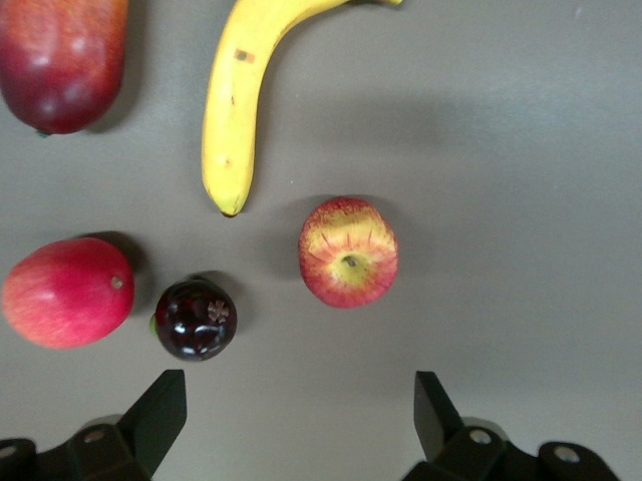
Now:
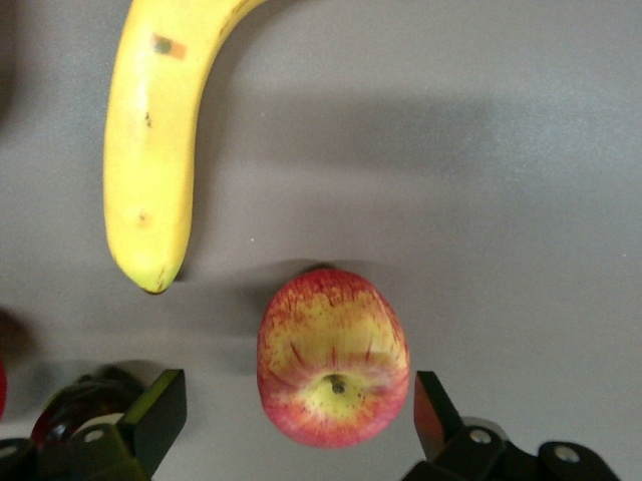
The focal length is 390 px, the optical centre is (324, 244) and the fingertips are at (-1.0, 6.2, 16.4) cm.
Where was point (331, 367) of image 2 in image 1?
[347, 247]
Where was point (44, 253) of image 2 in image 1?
[155, 195]
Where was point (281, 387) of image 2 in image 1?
[316, 262]
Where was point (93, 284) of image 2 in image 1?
[187, 216]
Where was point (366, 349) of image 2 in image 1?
[368, 235]
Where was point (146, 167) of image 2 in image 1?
[231, 130]
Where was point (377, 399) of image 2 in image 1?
[377, 270]
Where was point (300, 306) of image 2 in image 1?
[326, 216]
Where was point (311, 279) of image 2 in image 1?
[332, 203]
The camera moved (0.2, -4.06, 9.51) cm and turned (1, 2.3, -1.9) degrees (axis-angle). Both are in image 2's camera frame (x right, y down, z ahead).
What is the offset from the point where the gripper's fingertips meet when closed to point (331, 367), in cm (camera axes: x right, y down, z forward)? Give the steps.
In image 1: (347, 247)
Lens distortion: small
Without the rotation = (347, 247) rotated by (-1, -2.3, 1.9) degrees = (331, 254)
Disparity in y = 254 - 367 = -113 px
Pixels from centre = 254 - 244 = 10 px
Depth = (focal length × move down - pixels from centre × move ahead) / disparity = (390 × (-4.06) - 10 × 9.51) / (-113) = (-1583.4 - 95.1) / (-113) = -1678.5 / (-113) = 14.9 cm
Right of the camera = (x - centre x) × depth / focal length = (331 - 324) × 14.9 / 390 = 0.3 cm
Down from the camera = (y - centre y) × depth / focal length = (367 - 244) × 14.9 / 390 = 4.7 cm
From the fingertips = (right, down, depth) - fingertips = (0.3, 4.7, 14.9) - (-1.0, 6.2, 16.4) = (1.3, -1.5, -1.5) cm
Between the fingers? maybe
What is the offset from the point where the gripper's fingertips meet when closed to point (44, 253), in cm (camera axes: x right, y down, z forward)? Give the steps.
In image 1: (155, 195)
Lens distortion: small
Without the rotation = (155, 195) rotated by (-1, -2.3, 1.9) degrees = (138, 195)
Disparity in x = 138 - 44 = 94 px
Pixels from centre = 138 - 324 = -186 px
Depth = (focal length × move right - pixels from centre × move ahead) / disparity = (390 × 0.2 - (-186) × 9.51) / 94 = (78 - (-1768.86)) / 94 = 1846.86 / 94 = 19.6 cm
Right of the camera ≈ -14.2 cm
Down from the camera ≈ 0.4 cm
From the fingertips = (right, down, depth) - fingertips = (-14.2, 0.4, 19.6) - (-1.0, 6.2, 16.4) = (-13.2, -5.8, 3.2) cm
Between the fingers? no
